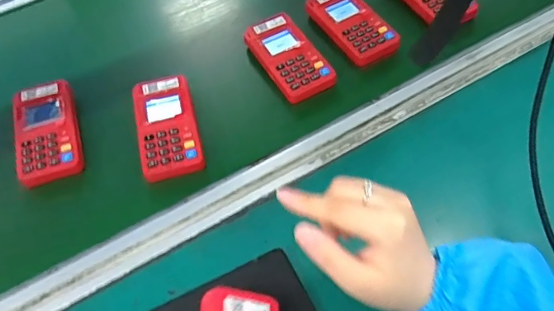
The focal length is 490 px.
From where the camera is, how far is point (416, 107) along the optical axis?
0.524 meters

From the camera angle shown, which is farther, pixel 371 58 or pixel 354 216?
pixel 371 58

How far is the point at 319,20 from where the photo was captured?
0.599 metres

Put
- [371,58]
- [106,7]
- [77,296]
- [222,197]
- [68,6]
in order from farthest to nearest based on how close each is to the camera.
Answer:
[106,7], [68,6], [371,58], [222,197], [77,296]

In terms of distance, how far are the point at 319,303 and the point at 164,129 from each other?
0.792 ft

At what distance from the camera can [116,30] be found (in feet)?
5.900

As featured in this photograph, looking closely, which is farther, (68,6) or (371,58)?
(68,6)

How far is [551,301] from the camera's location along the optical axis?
0.310m

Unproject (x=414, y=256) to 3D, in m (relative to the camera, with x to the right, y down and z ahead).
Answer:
(0.090, 0.066, 0.315)

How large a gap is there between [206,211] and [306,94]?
17.3 centimetres

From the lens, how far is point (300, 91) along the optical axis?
0.538m

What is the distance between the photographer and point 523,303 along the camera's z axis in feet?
1.031

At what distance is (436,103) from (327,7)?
18.6 centimetres

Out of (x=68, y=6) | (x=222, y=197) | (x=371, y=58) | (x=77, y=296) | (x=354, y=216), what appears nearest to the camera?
(x=354, y=216)

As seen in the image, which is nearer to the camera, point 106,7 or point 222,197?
point 222,197

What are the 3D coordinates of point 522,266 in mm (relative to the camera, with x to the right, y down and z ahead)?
(162, 74, 317)

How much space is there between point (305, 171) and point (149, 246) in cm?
16.7

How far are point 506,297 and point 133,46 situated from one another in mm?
1782

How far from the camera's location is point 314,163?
0.493 meters

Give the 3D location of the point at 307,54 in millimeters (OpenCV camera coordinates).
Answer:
(35, -116, 558)

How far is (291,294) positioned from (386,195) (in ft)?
0.438

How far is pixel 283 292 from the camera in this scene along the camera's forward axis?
1.331ft

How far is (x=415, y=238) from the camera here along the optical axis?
12.74 inches
